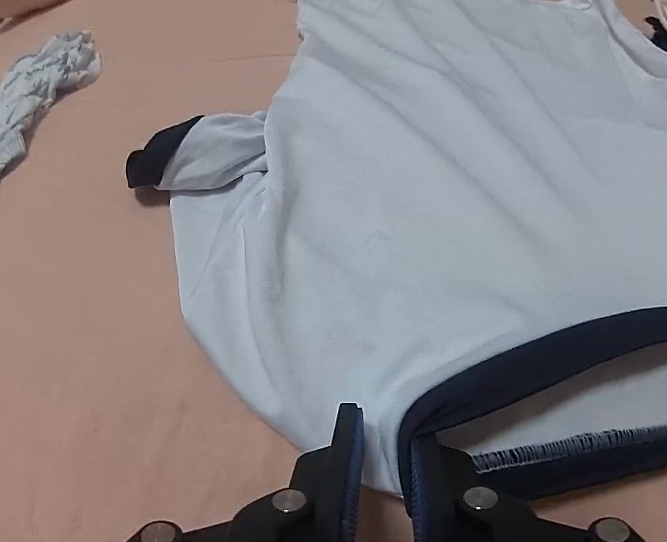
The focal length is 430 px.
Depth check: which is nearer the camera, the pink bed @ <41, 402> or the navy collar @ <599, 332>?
The navy collar.
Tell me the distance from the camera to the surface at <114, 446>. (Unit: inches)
5 in.
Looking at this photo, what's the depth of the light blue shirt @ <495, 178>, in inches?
7 in.
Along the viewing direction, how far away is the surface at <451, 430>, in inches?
Around 5 in.
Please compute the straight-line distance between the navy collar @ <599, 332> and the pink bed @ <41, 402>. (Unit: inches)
approx 8 in
